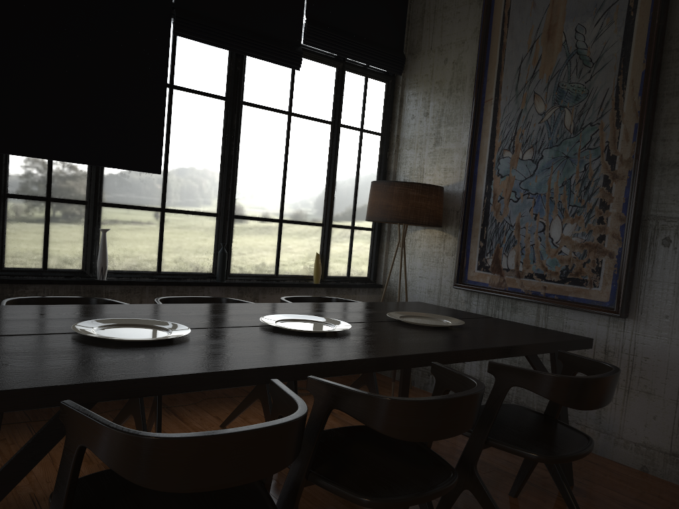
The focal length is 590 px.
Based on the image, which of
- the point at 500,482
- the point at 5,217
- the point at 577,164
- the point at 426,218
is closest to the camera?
the point at 500,482

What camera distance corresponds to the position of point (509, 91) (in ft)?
17.2

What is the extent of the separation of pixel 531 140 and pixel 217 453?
4.30 m

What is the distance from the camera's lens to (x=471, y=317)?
14.6 feet

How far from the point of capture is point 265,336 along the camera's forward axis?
117 inches

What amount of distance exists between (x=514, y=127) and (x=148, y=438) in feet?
14.8

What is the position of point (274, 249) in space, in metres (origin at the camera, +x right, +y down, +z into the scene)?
(-0.64, -0.23, 5.74)

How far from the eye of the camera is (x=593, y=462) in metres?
4.41

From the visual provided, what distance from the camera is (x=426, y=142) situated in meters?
6.11

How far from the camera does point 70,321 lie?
2.90 m

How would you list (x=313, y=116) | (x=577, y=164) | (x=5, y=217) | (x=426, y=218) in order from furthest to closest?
(x=313, y=116) > (x=426, y=218) > (x=577, y=164) > (x=5, y=217)

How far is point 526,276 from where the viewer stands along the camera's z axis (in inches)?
199

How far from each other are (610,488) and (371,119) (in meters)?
4.15

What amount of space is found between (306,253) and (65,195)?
2325 mm

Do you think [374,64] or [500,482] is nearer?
[500,482]

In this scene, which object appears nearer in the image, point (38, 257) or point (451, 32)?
point (38, 257)

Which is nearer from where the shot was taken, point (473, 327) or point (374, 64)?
point (473, 327)

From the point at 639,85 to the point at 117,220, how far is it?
4162mm

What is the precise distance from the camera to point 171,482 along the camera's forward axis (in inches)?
62.3

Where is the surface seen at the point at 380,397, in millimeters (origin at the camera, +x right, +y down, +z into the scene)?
(149, 449, 2120)

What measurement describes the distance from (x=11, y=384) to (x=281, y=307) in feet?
7.48

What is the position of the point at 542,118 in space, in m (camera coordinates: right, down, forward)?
(1.72, -1.31, 4.98)

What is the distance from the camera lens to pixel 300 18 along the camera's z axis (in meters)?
5.52
